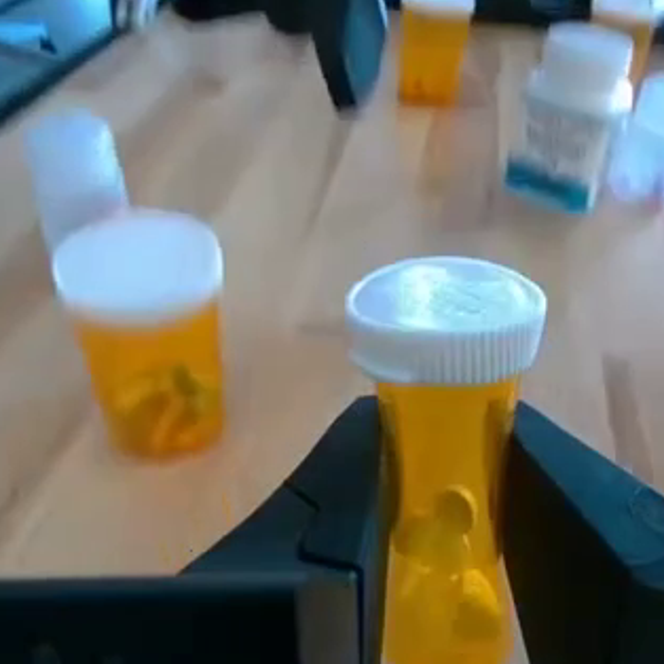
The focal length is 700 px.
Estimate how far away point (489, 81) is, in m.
0.495
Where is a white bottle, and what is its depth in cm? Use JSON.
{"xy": [576, 94], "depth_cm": 30.9}
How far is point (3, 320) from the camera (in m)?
0.263
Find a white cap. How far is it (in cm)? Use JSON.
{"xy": [445, 311], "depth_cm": 8.1}
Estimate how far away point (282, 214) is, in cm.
33.5
